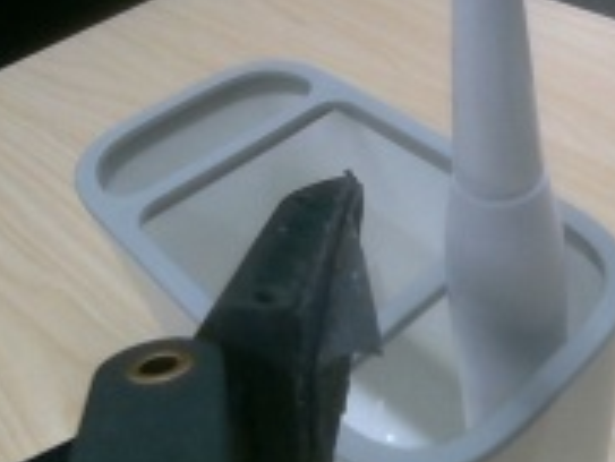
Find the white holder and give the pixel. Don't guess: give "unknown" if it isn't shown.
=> (242, 140)
